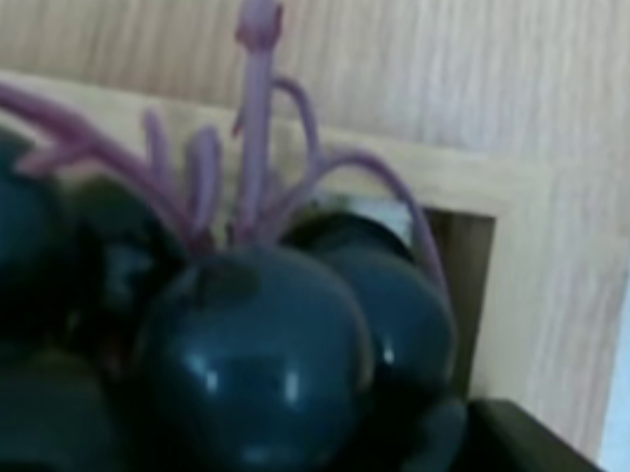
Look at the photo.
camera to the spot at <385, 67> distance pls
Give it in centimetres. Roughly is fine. Estimated at 13 cm.
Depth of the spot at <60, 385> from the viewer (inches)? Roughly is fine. Roughly 3 in.
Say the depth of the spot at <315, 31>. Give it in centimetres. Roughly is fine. Around 13 cm.
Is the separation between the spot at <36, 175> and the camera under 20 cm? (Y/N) Y
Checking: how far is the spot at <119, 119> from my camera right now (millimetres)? I'd say 99 mm.
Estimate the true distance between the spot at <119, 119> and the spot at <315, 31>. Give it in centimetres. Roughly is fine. They're about 4 cm apart.
